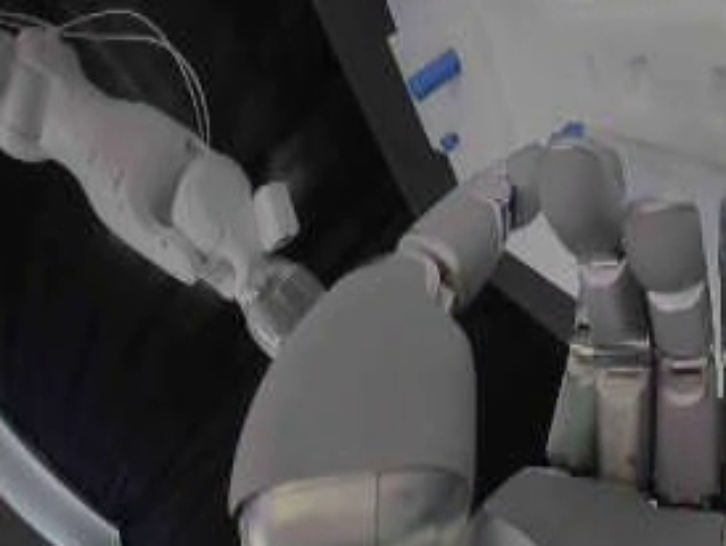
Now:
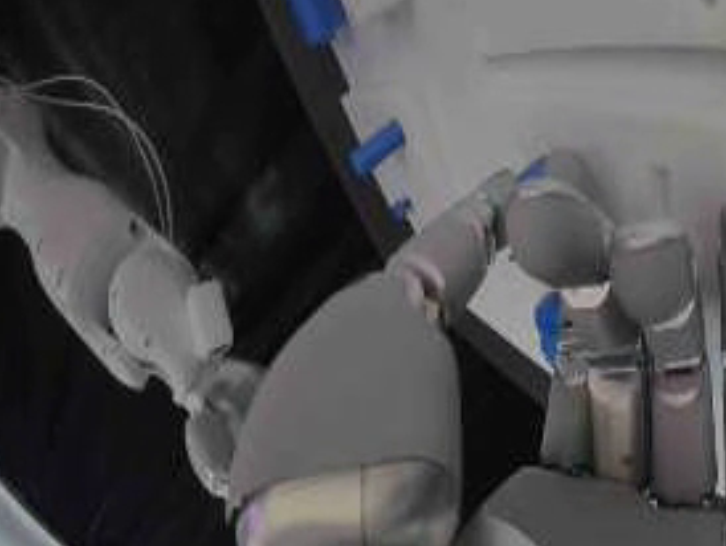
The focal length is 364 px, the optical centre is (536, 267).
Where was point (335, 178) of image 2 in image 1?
[368, 132]
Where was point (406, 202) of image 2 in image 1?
[453, 138]
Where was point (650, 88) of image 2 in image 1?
[712, 2]
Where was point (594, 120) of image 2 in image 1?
[661, 29]
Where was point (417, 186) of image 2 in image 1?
[468, 116]
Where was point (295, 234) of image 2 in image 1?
[329, 184]
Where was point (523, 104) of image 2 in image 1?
[591, 20]
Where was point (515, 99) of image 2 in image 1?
[583, 16]
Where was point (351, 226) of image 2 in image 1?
[384, 178]
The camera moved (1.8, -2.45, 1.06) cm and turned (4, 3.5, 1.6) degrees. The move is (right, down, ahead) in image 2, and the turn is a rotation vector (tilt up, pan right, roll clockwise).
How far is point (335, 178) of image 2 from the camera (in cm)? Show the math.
Same point in image 1: (368, 132)
Lens distortion: too large to triangulate
Depth by eye ≈ 66.0 cm
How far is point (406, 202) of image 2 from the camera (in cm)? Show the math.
Same point in image 1: (453, 138)
Lens distortion: too large to triangulate
Depth by eye ≈ 29.6 cm
